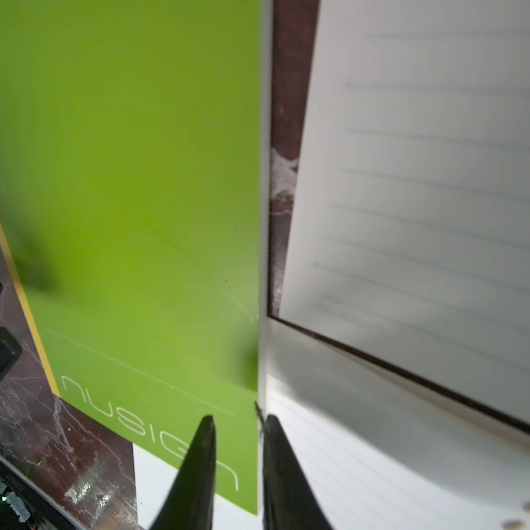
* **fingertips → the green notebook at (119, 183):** 8.8 cm
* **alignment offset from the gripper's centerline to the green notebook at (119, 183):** left: 4.3 cm / up: 6.4 cm
